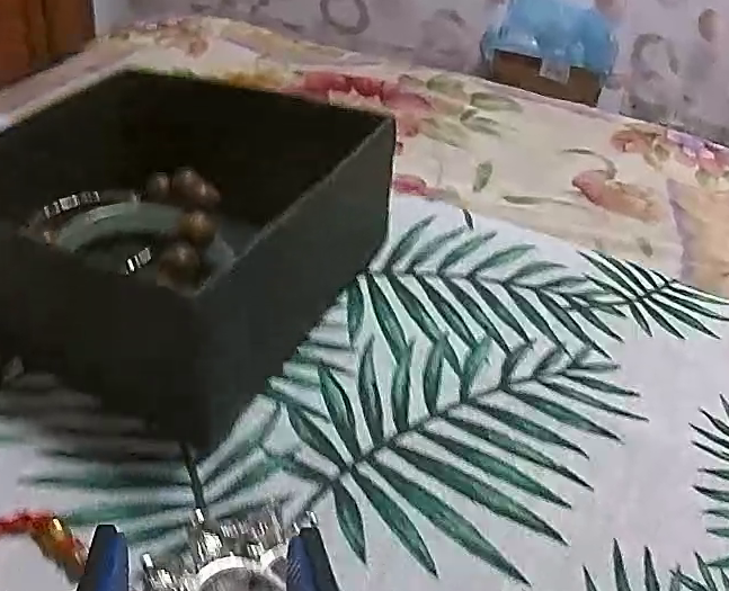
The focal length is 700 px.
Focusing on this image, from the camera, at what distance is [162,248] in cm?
24.8

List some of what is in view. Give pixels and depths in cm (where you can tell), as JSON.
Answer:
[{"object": "black open box", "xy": [279, 296], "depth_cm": 19.7}, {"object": "leaf-print cloth", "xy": [606, 521], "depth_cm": 18.5}, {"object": "brown bead bracelet", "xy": [189, 206]}]

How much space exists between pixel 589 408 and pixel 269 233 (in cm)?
12.0

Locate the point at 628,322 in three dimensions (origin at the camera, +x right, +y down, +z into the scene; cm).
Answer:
(10.4, 0.8, 25.9)

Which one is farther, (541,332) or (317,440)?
(541,332)

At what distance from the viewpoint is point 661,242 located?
0.923 metres

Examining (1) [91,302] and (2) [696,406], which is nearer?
(1) [91,302]

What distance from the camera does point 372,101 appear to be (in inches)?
47.10

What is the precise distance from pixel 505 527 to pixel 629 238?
82.5 cm

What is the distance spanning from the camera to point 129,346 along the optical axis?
0.176 metres

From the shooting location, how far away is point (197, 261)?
0.237 meters

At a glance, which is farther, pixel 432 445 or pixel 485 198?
pixel 485 198

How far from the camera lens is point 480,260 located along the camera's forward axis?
0.279m

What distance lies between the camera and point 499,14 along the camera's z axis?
1.933 m

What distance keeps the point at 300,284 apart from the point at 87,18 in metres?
2.272

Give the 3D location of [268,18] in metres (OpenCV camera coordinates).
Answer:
(-0.269, -0.894, 2.098)

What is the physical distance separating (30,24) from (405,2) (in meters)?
1.137

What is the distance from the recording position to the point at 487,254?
0.928ft
